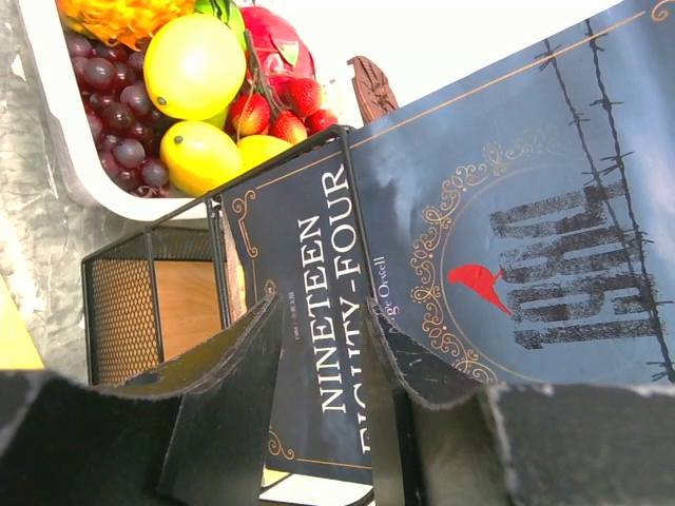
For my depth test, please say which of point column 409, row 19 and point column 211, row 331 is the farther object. point column 409, row 19
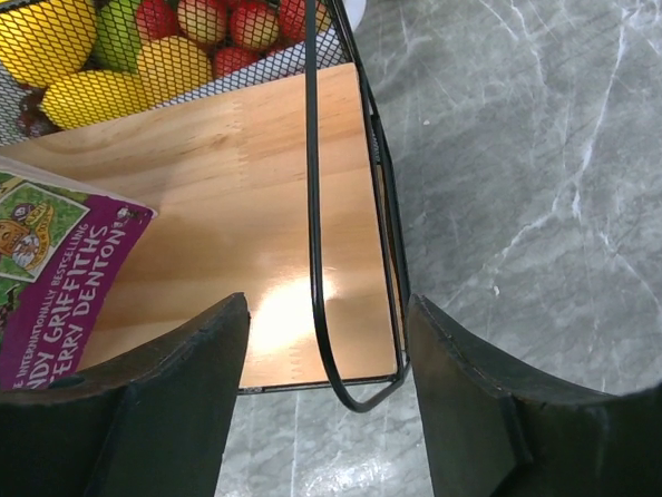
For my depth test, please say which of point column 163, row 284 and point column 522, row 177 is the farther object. point column 522, row 177
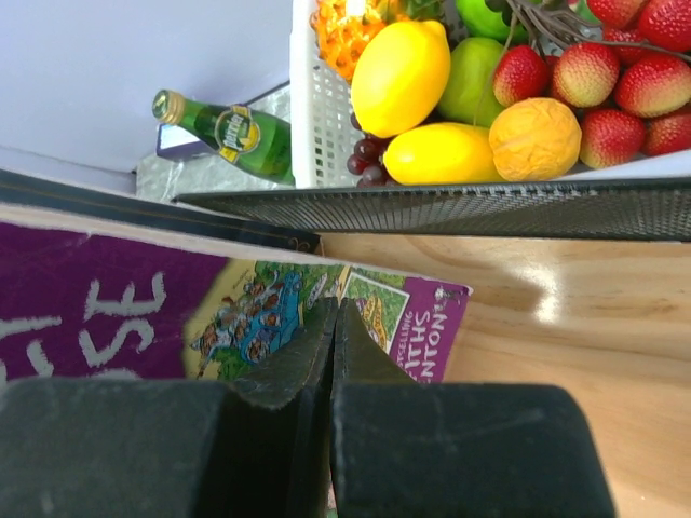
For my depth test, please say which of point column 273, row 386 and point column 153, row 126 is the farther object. point column 153, row 126
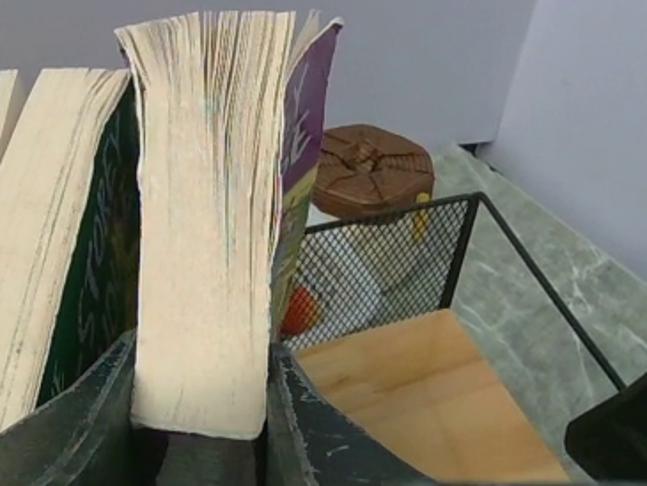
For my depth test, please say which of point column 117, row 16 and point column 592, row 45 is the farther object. point column 592, row 45
